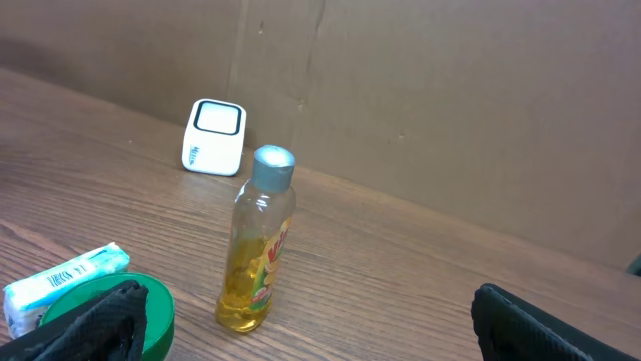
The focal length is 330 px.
From the hand's current position, the green-lidded jar seen at <161, 306> is to the left.
The silver cap sits 15.1 cm from the gripper's fingertips.
The TCP, moving up or down in the tool frame to center on the green-lidded jar seen at <161, 306>, needs to go 7.9 cm down.
The gripper's remaining advance to be level with the green-lidded jar seen at <161, 306> is 7.2 cm.
The forward distance from the fingertips along the gripper's axis to the bottle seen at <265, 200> is 13.9 cm.
To reach the bottle, the hand has to go left.
